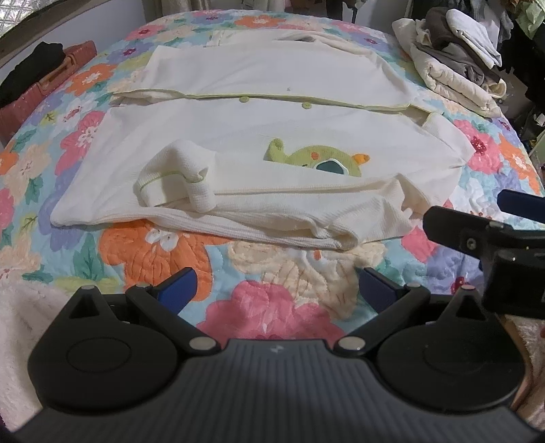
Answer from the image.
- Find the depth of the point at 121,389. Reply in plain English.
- The distance between the lens and the point at 121,389 is 1.6 in.
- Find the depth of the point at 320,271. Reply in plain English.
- The distance between the lens and the point at 320,271 is 10.7 in.
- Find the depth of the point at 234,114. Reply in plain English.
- The distance between the lens and the point at 234,114 is 15.1 in.
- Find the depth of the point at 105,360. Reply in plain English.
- The distance between the lens and the point at 105,360 is 1.8 in.
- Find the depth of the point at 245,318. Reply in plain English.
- The distance between the lens and the point at 245,318 is 9.5 in.
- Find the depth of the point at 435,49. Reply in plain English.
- The distance between the lens and the point at 435,49 is 19.6 in.
